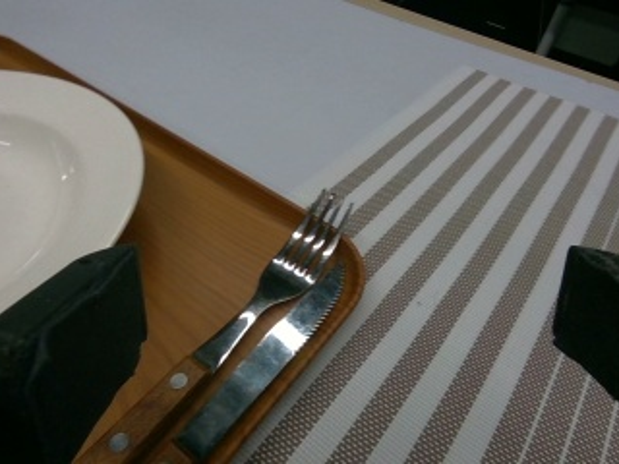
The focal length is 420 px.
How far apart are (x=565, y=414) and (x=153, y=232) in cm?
20.5

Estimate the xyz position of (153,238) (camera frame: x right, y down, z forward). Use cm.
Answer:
(-7.9, 0.3, 21.4)

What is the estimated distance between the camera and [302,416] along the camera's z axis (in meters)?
0.164

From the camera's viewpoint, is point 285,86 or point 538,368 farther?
point 285,86

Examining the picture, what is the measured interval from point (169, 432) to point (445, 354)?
0.387 ft

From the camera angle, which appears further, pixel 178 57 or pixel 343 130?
pixel 178 57

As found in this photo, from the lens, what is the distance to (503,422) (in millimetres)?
168

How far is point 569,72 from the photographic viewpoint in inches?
15.81

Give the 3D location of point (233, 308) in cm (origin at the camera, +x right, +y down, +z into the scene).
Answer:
(-3.4, 3.5, 19.0)

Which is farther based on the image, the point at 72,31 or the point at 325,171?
the point at 72,31

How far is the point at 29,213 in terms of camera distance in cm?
22.0

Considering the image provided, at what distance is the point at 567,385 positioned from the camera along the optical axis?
180mm

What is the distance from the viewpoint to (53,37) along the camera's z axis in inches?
14.57

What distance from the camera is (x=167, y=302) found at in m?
0.190

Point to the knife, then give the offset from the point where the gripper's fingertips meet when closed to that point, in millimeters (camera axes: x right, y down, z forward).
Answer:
(273, 358), offset (-24, 45, 59)

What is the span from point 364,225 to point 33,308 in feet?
0.627

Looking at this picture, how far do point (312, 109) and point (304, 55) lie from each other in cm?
9.4

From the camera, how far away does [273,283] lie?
0.651 ft

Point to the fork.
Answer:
(289, 275)
